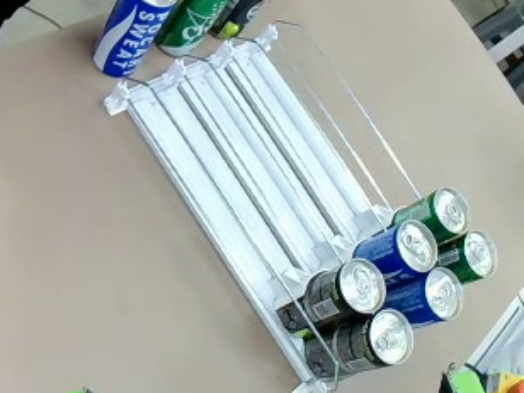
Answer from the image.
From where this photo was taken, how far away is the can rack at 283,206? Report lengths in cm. Close to 68.1 centimeters.
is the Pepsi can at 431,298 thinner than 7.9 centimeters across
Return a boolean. true
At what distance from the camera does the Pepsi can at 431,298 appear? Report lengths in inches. Maybe 21.9 inches.
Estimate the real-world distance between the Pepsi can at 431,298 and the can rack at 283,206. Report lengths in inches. Around 7.9 inches.
